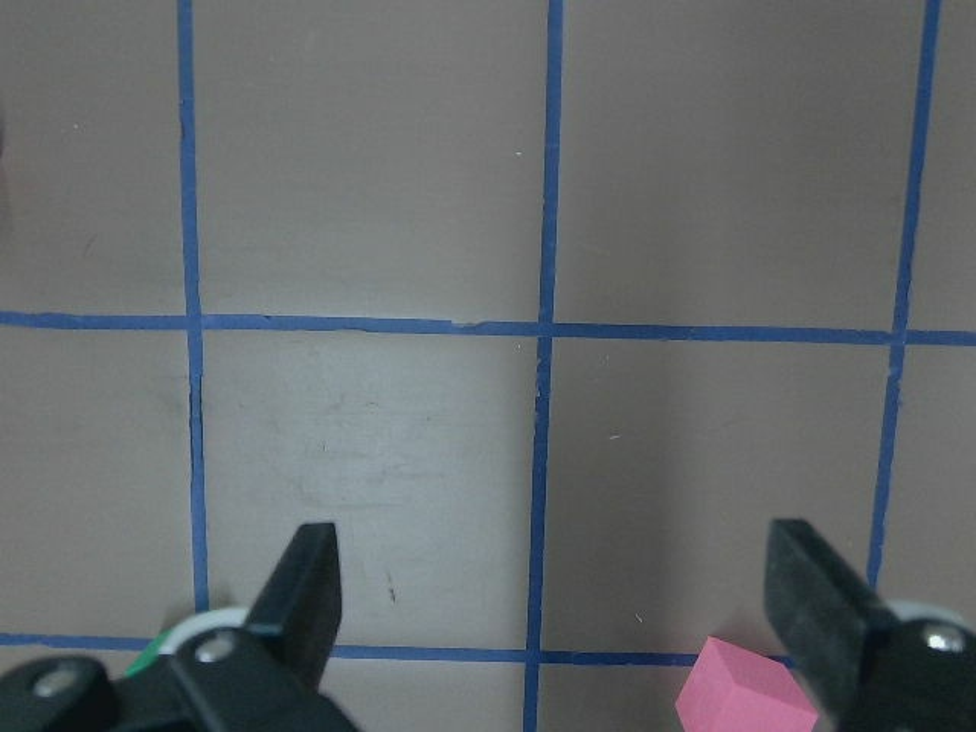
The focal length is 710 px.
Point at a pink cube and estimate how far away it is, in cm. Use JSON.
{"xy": [737, 690], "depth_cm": 44.7}
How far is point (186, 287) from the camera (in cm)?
47.6
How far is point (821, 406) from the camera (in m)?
0.484
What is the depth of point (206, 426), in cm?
48.9
